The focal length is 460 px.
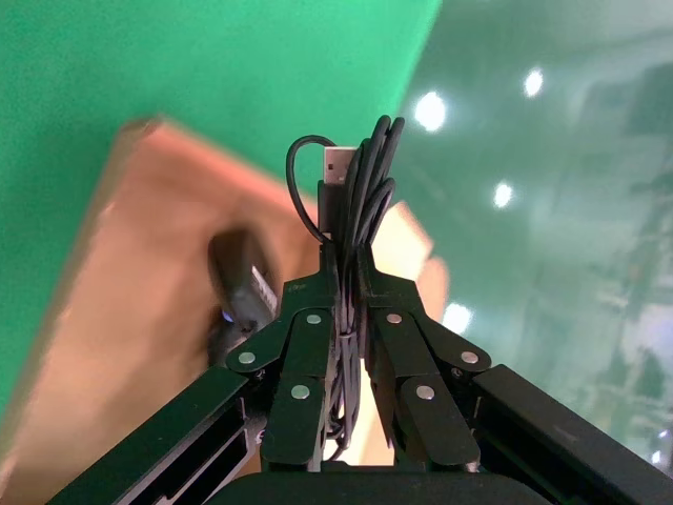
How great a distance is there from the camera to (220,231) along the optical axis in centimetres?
30.1

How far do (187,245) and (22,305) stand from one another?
9.5cm

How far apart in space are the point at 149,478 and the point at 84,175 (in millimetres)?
230

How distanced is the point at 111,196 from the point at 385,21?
28.7 cm

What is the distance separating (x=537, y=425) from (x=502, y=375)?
15 mm

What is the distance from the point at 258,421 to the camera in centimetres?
9.9

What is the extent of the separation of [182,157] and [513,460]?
0.241 meters

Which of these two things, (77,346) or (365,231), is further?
(77,346)

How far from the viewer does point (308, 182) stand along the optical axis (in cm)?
36.1

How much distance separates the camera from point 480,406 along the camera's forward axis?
0.313 ft

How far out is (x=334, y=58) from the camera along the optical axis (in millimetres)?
373

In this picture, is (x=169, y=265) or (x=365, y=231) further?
(x=169, y=265)

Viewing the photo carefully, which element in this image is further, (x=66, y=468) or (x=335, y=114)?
(x=335, y=114)

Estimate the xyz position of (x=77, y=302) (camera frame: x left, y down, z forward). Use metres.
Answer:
(0.144, 0.028, 0.247)

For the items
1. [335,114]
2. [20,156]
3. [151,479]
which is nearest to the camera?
[151,479]

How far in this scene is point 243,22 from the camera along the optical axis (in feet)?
1.025

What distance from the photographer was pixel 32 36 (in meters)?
0.230

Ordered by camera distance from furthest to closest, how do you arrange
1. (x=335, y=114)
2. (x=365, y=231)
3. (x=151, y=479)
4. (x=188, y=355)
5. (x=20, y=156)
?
(x=335, y=114) > (x=188, y=355) > (x=20, y=156) > (x=365, y=231) > (x=151, y=479)

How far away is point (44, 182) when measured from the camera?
9.53 inches

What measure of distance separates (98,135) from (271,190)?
107 millimetres

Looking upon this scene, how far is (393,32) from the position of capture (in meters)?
0.418

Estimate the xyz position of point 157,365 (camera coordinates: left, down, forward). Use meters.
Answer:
(0.114, 0.072, 0.285)

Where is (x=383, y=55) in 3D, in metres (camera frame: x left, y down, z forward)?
(-0.041, -0.176, 0.411)
